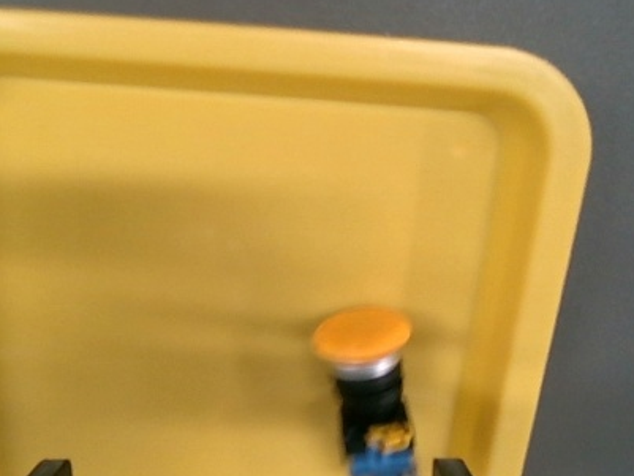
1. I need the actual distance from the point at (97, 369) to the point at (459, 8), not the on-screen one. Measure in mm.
Straight line: 213 millimeters.
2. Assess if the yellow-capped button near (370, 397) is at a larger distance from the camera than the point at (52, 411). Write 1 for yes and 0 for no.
0
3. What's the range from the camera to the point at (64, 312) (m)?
It's about 0.262 meters away.
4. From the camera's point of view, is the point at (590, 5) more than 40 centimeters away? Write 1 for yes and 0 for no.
0
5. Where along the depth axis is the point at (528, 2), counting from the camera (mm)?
Depth: 235 millimeters.
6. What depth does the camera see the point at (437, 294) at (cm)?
Close to 26.1 centimeters.
